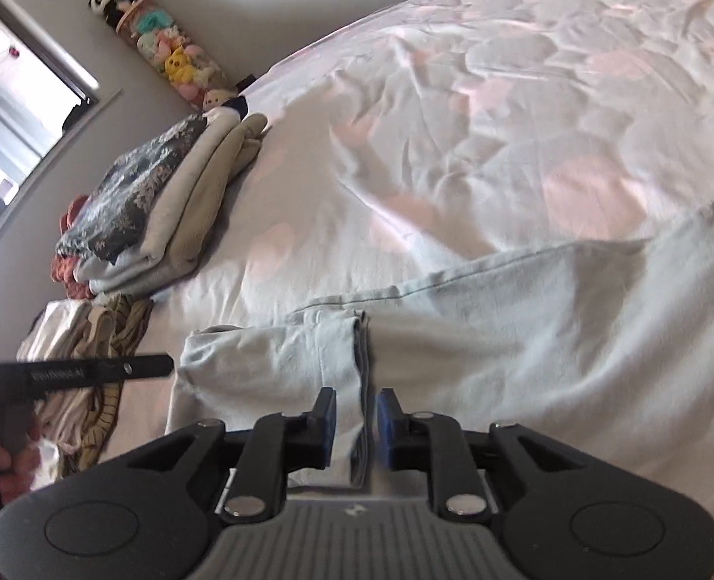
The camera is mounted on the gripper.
Estimate the real-world distance between the surface at (x=407, y=209) and the surface at (x=346, y=219). Report lengths in mm.
Answer:
About 62 millimeters.
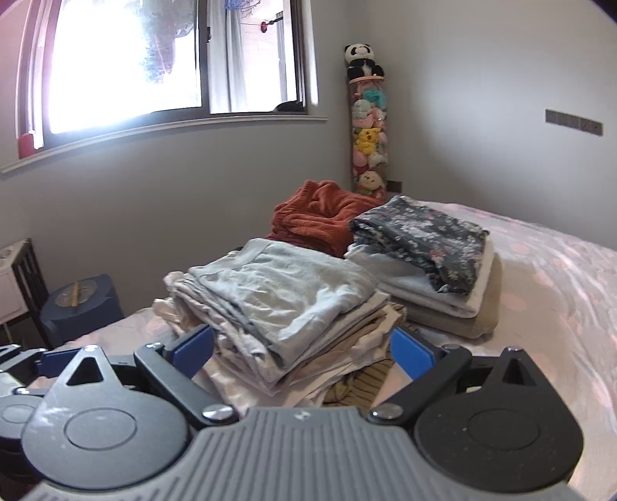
Estimate the real-world distance between the surface at (x=529, y=387) and the surface at (x=249, y=82). Report lengths in mm.
Answer:
About 3135 millimeters.
